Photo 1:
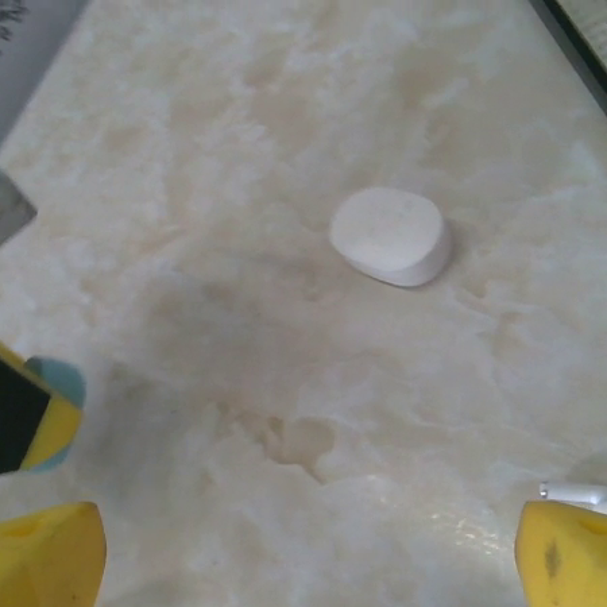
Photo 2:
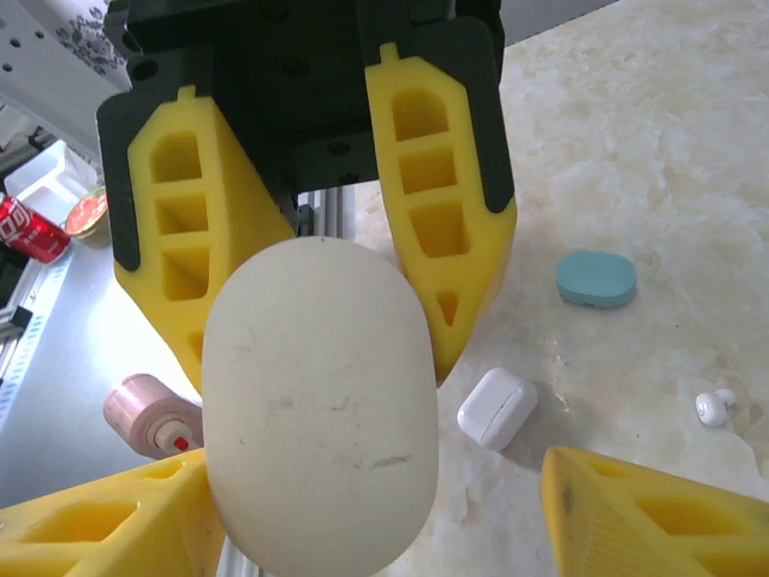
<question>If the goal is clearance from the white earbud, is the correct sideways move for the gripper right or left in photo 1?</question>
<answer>Left</answer>
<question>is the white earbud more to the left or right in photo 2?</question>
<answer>Right</answer>
